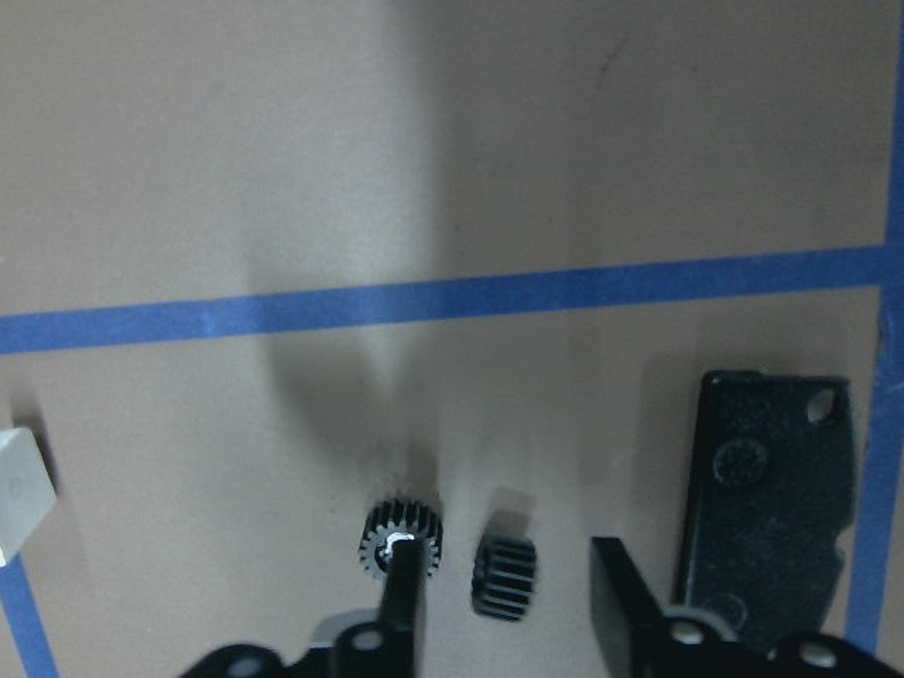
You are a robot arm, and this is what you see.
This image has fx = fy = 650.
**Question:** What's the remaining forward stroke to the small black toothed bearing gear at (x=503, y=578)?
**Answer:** 0.8 centimeters

